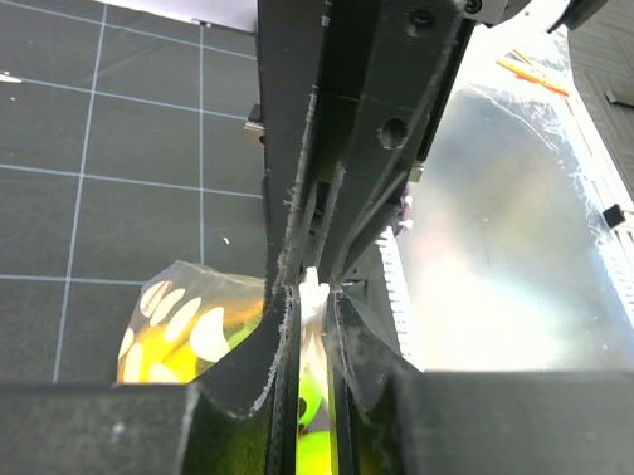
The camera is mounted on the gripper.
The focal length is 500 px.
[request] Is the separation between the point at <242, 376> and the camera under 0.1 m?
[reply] yes
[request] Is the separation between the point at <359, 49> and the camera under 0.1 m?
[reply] no
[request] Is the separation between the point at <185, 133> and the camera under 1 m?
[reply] yes
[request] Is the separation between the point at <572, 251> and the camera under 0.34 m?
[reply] no
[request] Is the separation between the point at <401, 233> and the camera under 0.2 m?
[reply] no
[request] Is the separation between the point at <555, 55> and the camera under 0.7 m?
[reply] no
